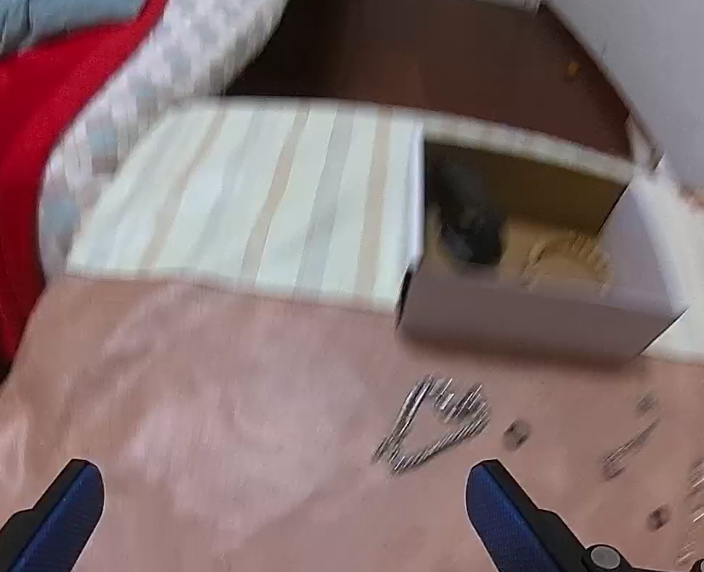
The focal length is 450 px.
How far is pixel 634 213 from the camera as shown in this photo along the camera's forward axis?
28.1 cm

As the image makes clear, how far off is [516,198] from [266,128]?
0.229m

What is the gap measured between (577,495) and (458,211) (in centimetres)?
19.7

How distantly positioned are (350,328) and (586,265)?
0.195 meters

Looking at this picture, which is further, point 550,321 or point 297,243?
point 297,243

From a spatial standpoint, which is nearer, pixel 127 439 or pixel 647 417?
pixel 127 439

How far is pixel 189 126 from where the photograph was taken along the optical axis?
397mm

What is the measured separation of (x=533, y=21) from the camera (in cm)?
175.3

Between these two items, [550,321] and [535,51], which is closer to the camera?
[550,321]

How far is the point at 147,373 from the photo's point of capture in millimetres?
251

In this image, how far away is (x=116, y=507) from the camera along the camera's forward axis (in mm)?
201

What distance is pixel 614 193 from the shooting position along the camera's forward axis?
29.7 cm

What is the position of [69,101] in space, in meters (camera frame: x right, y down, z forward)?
(-0.270, -0.196, 0.351)

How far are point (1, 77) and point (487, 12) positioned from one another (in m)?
2.001

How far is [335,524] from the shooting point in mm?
209

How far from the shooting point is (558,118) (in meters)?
1.226

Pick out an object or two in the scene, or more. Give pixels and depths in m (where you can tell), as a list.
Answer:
- silver chain (431, 425)
- cardboard box (533, 313): 0.240 m

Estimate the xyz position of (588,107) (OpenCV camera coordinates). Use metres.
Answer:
(0.839, -0.631, 1.300)
